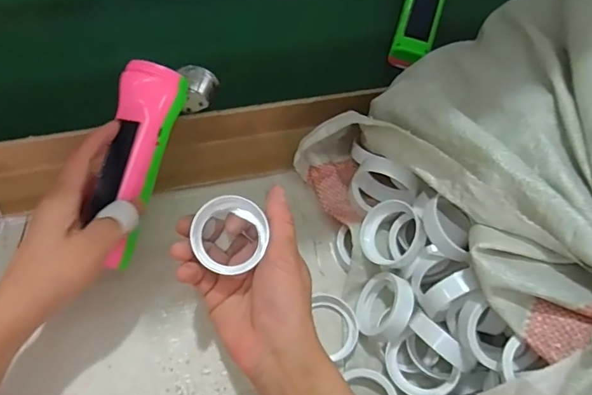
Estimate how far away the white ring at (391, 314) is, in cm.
38.2
